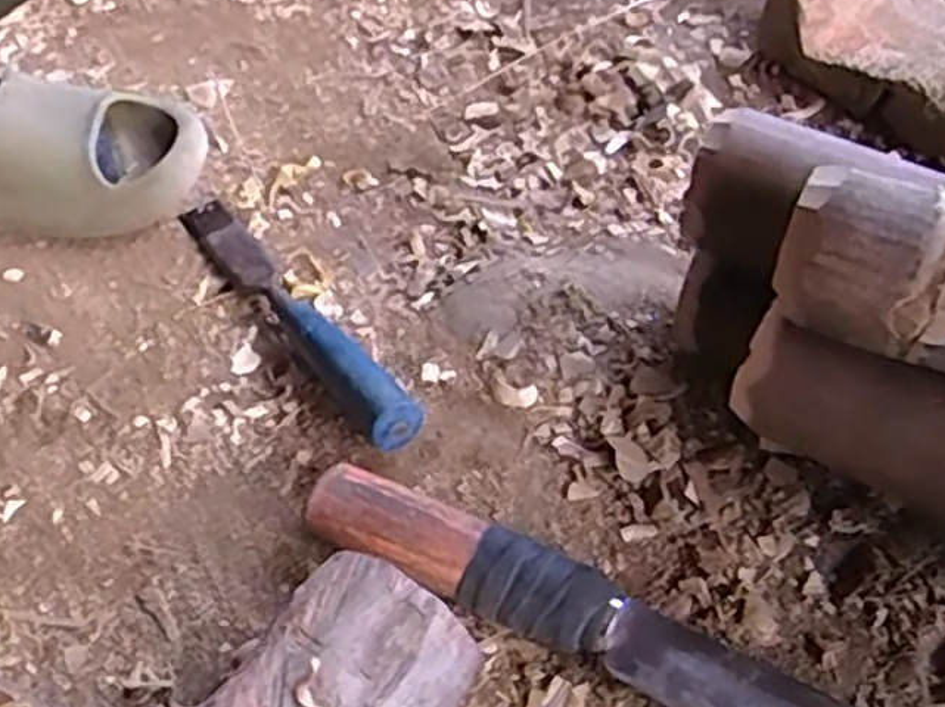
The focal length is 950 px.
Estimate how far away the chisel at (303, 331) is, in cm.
48.3
